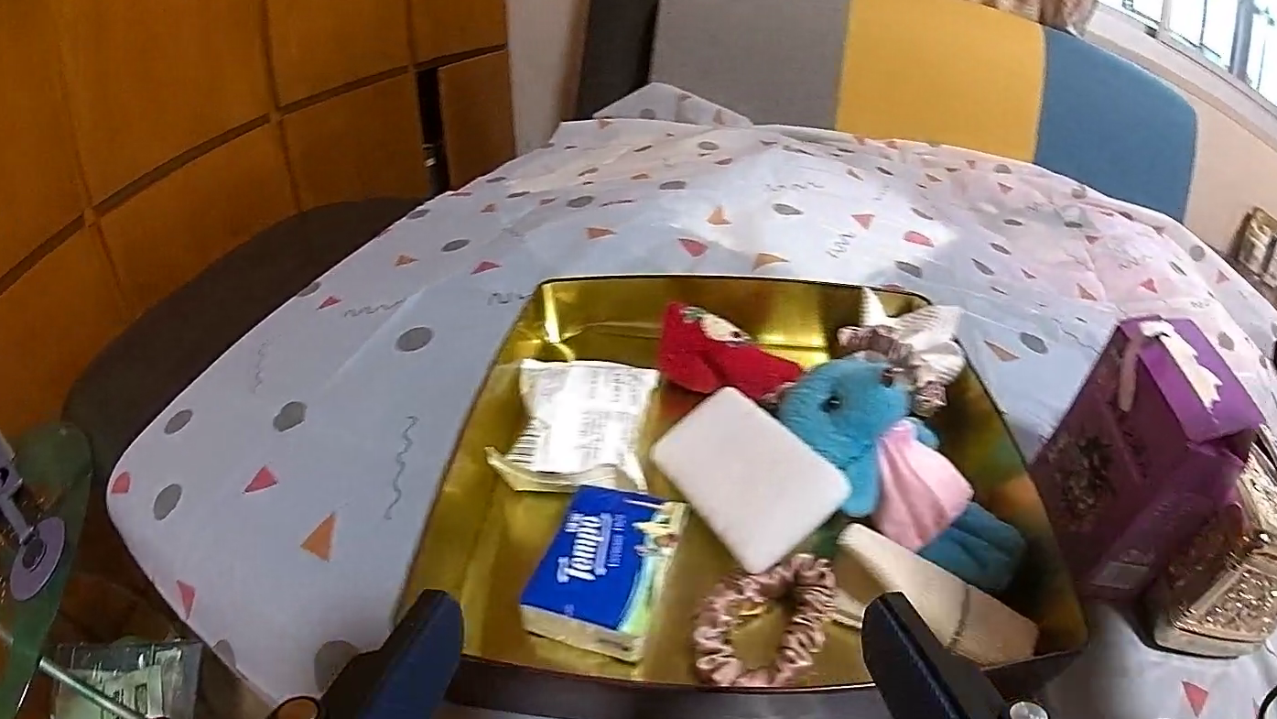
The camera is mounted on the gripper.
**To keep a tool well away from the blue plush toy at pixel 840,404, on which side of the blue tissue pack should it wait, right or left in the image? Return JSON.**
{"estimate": "left"}

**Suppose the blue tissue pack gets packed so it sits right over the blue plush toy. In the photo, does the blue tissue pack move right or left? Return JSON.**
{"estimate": "right"}

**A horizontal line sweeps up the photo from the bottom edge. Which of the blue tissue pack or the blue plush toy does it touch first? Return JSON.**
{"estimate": "the blue tissue pack"}

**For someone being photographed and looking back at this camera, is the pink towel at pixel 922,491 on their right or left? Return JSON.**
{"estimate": "left"}

